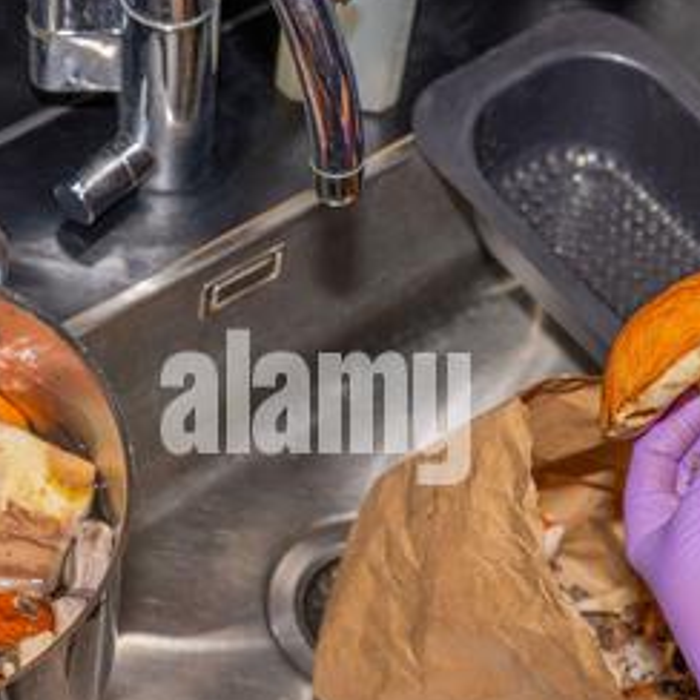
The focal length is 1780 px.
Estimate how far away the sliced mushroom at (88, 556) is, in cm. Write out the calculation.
Opposite edges: (101, 520), (78, 592)
Physical size ≈ 4.1 cm
Apparent size = √((101 - 78)² + (592 - 520)²) = 76 px
Distance = focal length × physical size / apparent size = 1780 × 4.1 / 76 = 96.0 cm
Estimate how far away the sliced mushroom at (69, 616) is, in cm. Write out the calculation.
Opposite edges: (61, 596), (61, 634)
Physical size ≈ 2.1 cm
Apparent size = 634 - 596 = 38 px
Distance = focal length × physical size / apparent size = 1780 × 2.1 / 38 = 98.4 cm
